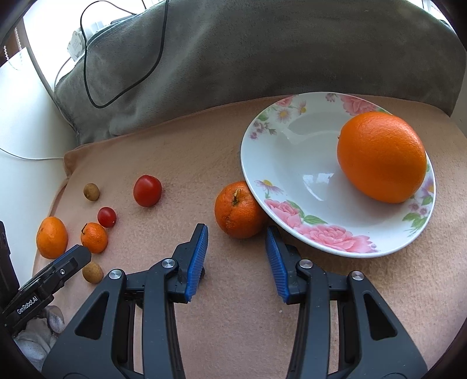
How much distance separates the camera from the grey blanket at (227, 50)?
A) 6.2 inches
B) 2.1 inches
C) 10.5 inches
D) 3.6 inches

A) 6.2 inches

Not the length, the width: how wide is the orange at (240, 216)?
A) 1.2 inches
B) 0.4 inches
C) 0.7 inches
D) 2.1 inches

A) 1.2 inches

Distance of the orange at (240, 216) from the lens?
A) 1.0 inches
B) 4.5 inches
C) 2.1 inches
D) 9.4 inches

B) 4.5 inches

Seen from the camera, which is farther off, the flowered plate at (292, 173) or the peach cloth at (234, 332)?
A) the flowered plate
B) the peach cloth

A) the flowered plate

